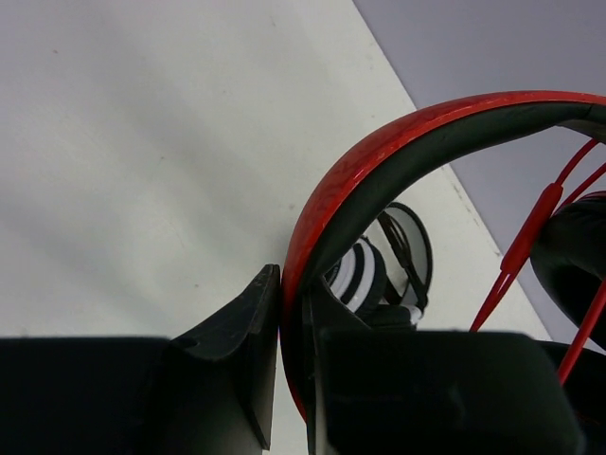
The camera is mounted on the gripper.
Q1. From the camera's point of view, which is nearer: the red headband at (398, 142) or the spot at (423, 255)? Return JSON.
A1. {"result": "red headband at (398, 142)"}

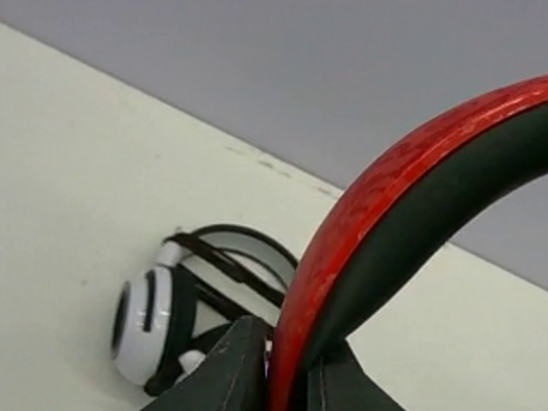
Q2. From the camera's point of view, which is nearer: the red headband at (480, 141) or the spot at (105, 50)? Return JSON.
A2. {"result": "red headband at (480, 141)"}

